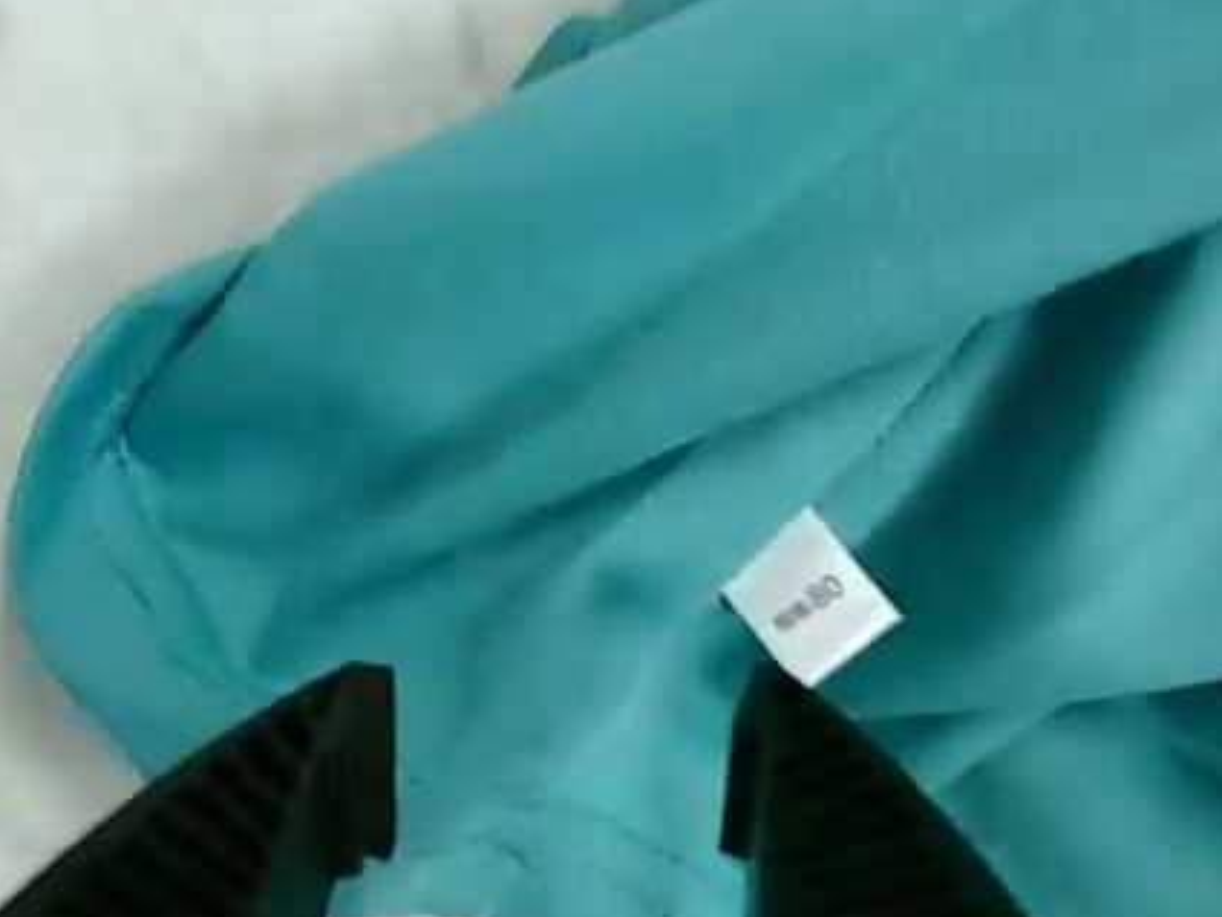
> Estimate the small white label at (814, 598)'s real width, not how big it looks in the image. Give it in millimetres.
around 15 millimetres
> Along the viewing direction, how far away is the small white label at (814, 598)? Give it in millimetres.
around 166 millimetres
